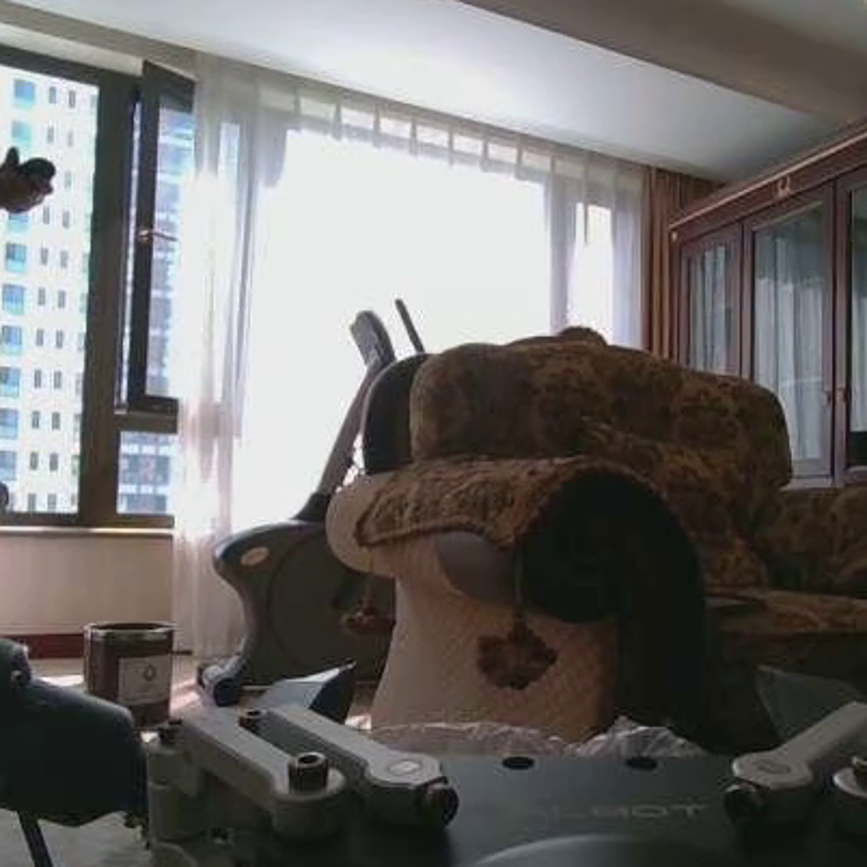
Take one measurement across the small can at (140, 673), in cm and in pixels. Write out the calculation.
Actual span ≈ 19.7 cm
Endpoints: (85, 673), (171, 673)
Span in pixels = 171 - 85 = 86 px
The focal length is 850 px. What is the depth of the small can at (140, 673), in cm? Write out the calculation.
Depth = focal length · actual span / span in pixels = 850 · 19.7 / 86 = 194.7 cm
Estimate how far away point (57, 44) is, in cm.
303.8
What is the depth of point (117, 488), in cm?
312.9
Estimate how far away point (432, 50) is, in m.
3.023
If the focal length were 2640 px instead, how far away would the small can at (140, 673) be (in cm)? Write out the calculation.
Depth = focal length · actual span / span in pixels = 2640 · 19.7 / 86 = 604.7 cm
